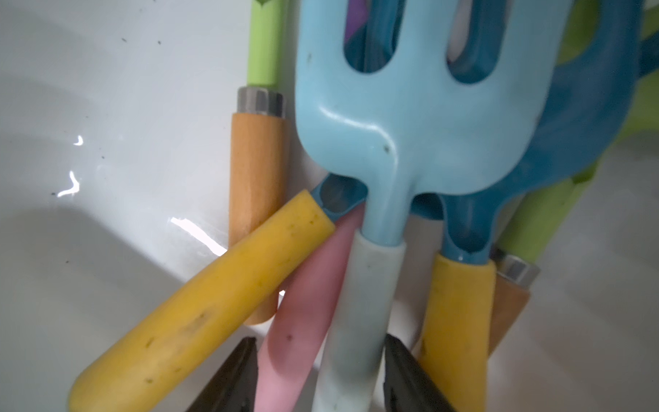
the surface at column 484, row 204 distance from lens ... 8 cm.
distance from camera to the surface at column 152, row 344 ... 7 cm.
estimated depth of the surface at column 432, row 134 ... 7 cm.
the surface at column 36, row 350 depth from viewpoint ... 9 cm.
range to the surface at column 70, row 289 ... 11 cm.
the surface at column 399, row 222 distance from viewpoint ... 8 cm.
